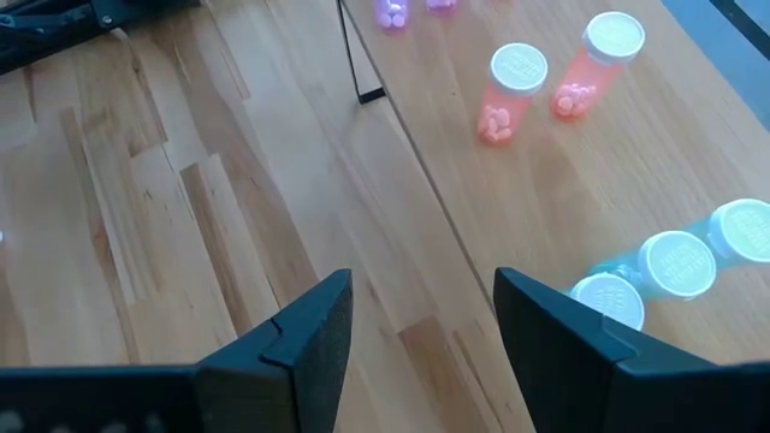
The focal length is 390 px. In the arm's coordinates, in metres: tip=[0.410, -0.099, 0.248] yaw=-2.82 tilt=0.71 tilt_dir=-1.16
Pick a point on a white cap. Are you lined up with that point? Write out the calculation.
White cap: at (517, 65)
Spot straight below the gripper: (425, 334)
Offset right in the image: about 0.046 m
Offset up in the image: about 0.109 m
Image right, in the arm's axes = (cos(yaw), sin(yaw)) = (cos(-2.82), sin(-2.82)) = (-0.949, -0.316)
Image up, in the arm's axes = (-sin(yaw), cos(yaw)) = (0.316, -0.949)
Move = offset right * image right + offset up * image up = 0.046 * (-0.949, -0.316) + 0.109 * (0.316, -0.949) = (-0.009, -0.118) m
New position = tip + move = (0.410, -0.099) + (-0.009, -0.118) = (0.401, -0.217) m
Distance to move = sqrt((-0.009)^2 + (-0.118)^2) = 0.118 m
Lined up (within 0.02 m)? 0.118 >= 0.02, so no
